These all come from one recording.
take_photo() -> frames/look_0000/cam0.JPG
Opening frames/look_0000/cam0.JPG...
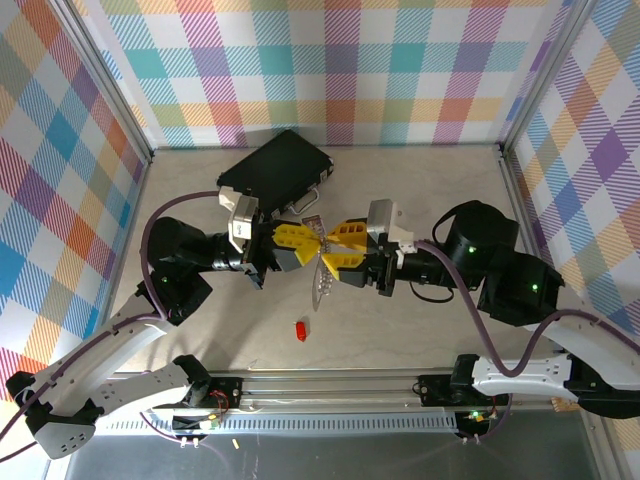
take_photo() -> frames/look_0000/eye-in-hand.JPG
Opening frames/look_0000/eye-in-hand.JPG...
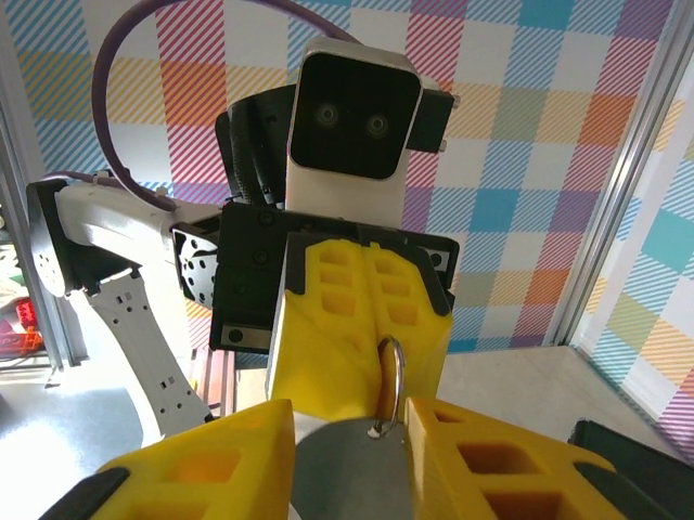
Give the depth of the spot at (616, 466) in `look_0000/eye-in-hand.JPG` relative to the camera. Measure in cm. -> 58.5 centimetres.
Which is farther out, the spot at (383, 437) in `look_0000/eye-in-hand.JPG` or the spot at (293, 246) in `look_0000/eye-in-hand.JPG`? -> The spot at (293, 246) in `look_0000/eye-in-hand.JPG`.
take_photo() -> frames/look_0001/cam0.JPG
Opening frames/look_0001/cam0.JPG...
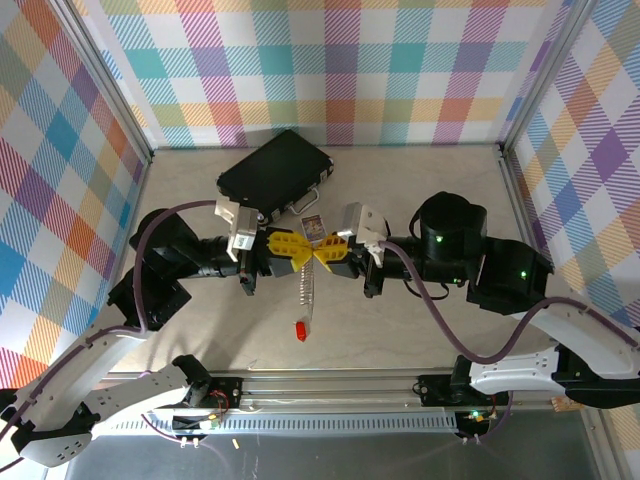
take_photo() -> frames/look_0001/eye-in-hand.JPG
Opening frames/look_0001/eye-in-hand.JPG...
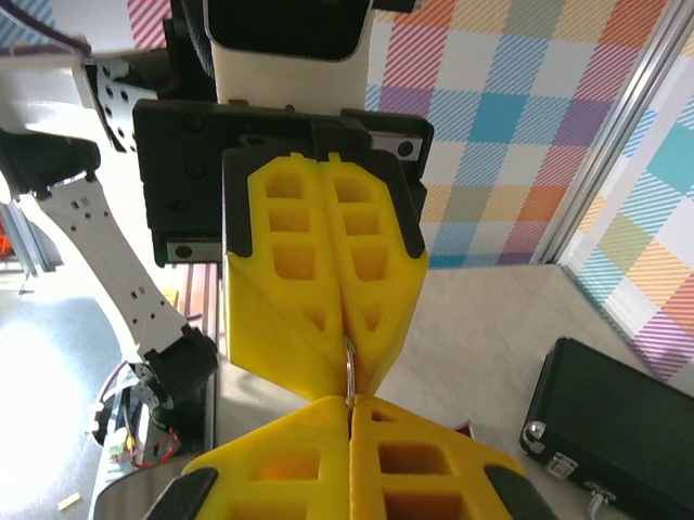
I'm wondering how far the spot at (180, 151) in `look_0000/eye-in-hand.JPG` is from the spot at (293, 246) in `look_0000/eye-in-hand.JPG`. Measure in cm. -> 57.8 centimetres.
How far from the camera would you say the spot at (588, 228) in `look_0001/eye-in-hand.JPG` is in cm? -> 88.2 centimetres.
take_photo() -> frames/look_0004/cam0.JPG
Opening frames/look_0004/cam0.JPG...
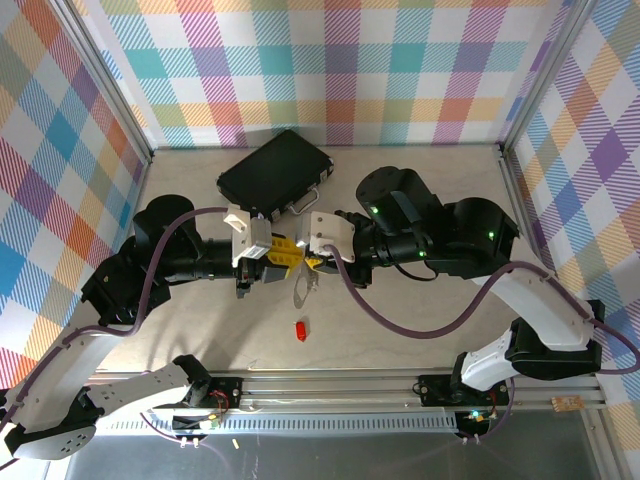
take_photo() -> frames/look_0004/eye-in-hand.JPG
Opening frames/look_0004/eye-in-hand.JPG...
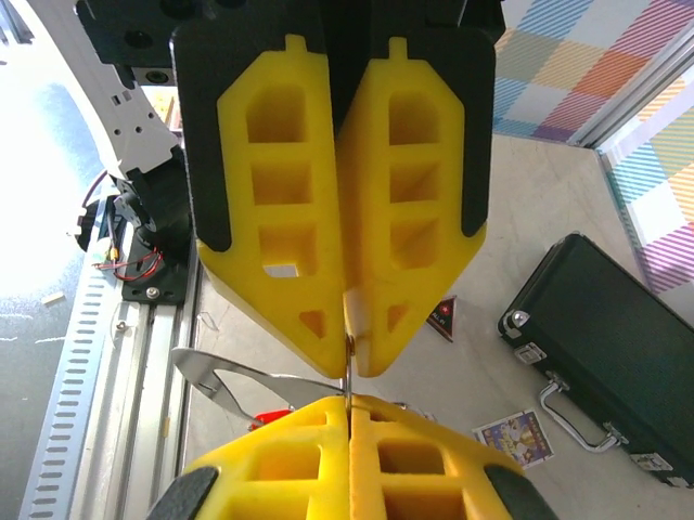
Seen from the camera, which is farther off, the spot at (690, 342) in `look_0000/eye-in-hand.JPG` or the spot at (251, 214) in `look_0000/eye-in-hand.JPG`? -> The spot at (690, 342) in `look_0000/eye-in-hand.JPG`.
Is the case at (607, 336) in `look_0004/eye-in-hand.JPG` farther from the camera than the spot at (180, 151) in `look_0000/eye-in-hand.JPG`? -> No.
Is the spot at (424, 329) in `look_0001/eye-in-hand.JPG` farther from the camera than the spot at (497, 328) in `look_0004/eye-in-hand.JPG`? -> Yes.
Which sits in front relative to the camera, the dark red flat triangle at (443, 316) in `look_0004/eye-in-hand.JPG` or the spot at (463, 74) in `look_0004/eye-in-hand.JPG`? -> The spot at (463, 74) in `look_0004/eye-in-hand.JPG`.
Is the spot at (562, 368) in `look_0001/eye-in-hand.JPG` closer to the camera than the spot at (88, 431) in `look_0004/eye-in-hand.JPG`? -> No.
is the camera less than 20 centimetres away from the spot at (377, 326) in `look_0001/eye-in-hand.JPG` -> Yes.
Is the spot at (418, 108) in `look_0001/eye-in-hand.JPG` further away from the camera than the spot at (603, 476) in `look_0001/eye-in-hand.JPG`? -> Yes.
